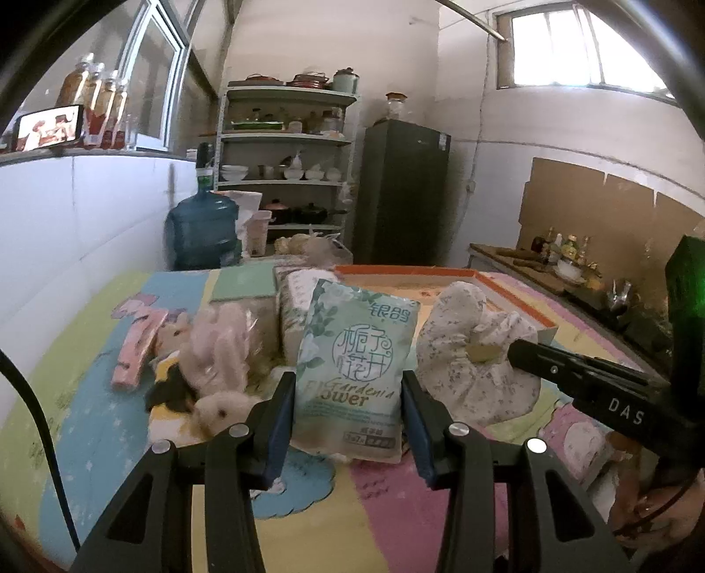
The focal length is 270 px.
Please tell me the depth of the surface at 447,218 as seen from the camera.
216.1 centimetres
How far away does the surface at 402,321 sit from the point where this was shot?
11.8 centimetres
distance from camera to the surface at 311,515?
13.0 centimetres
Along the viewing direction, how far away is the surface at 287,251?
134.2 centimetres
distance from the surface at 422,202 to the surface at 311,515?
211.4 centimetres
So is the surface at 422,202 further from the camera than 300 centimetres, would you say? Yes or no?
no
